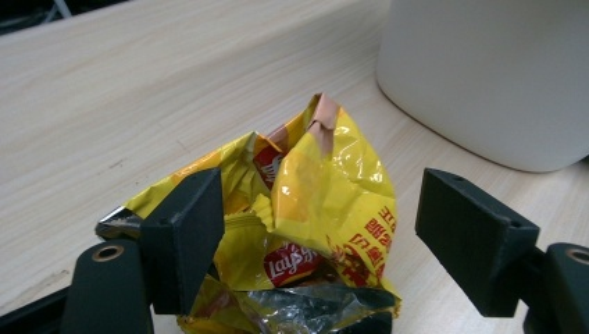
> Estimate how far from the lens the point at (46, 202) is. Reply in plain English.
Looking through the camera, the point at (46, 202) is about 7.7 inches away.
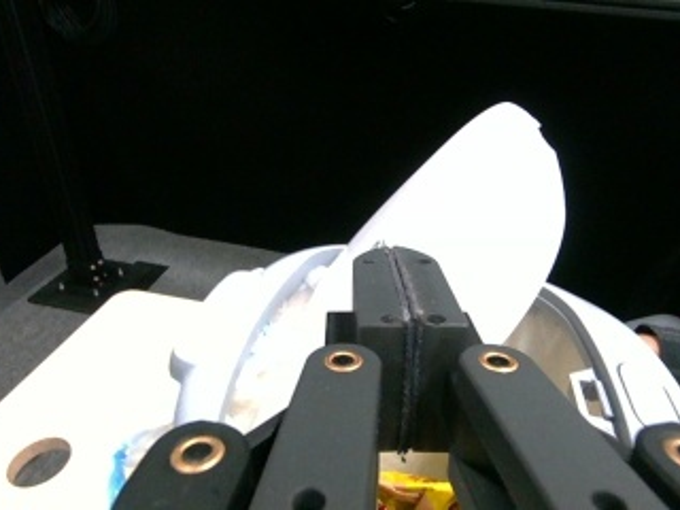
> Estimate how far from the lens the point at (79, 145) is. Reply in plain English.
Looking through the camera, the point at (79, 145) is about 62.1 inches away.
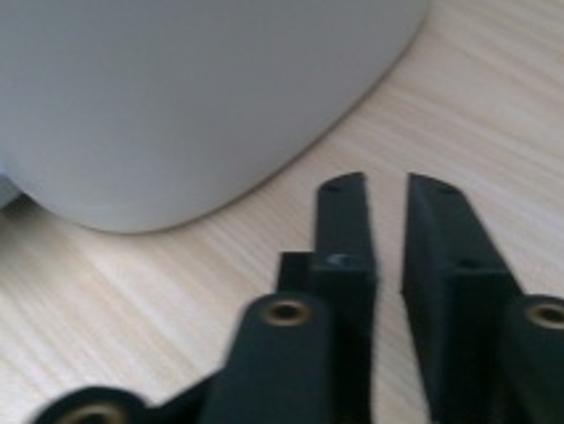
> Estimate how far from the lens the bin seen at (112, 6) is. Reply in plain English.
Looking through the camera, the bin seen at (112, 6) is about 4.7 inches away.
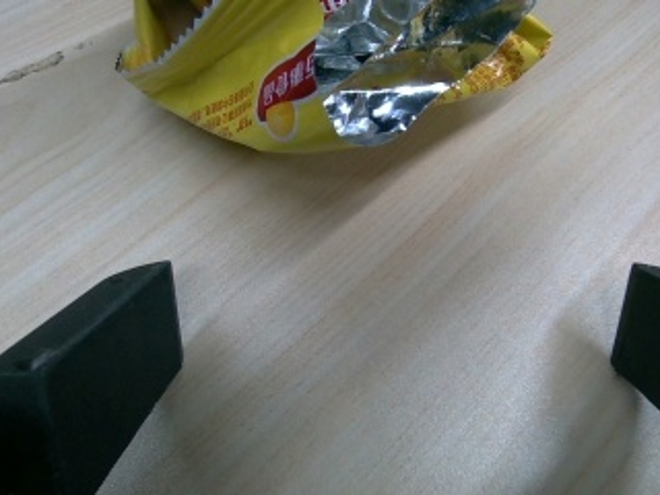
> Estimate how far from the lens the point at (617, 102) is. Reply in plain English.
Looking through the camera, the point at (617, 102) is about 5.0 inches away.
